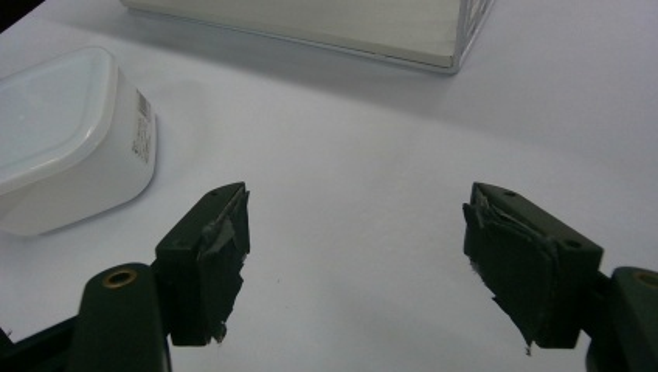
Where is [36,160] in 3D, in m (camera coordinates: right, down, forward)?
(-0.171, -0.015, 0.196)

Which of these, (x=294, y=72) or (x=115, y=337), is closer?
(x=115, y=337)

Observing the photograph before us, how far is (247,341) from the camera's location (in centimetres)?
18.2

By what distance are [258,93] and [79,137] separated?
0.428ft

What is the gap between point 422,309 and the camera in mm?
173

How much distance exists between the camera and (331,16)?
288mm

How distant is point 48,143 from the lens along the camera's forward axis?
0.659 feet

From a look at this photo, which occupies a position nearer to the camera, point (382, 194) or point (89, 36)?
point (382, 194)

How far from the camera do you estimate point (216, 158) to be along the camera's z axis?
25.4 centimetres

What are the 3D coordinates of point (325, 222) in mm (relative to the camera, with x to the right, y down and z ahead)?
(-2, 23, 209)

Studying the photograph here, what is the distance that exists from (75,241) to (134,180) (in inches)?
2.48

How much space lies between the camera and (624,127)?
200mm

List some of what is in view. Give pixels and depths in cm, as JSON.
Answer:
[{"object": "container", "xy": [62, 132], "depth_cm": 20.3}]

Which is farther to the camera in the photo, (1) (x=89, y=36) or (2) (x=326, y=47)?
(1) (x=89, y=36)

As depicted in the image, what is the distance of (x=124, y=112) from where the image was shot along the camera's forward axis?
0.232m

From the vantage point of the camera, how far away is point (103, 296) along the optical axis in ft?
0.201

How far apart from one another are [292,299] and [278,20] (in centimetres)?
24.2

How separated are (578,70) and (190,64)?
0.318 meters
